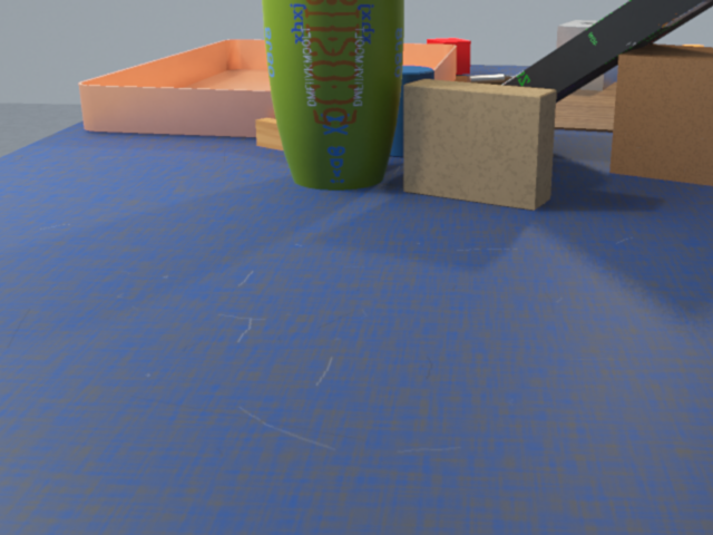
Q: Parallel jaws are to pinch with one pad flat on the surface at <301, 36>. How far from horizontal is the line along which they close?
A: 1°.
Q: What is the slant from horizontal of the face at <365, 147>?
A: 78°.
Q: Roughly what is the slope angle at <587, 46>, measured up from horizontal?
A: 90°.
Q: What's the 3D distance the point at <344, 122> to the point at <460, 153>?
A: 7.2 centimetres.
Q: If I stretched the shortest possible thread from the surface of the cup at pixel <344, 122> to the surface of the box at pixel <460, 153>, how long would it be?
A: 1.2 centimetres.
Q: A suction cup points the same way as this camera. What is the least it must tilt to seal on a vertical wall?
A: 20°.
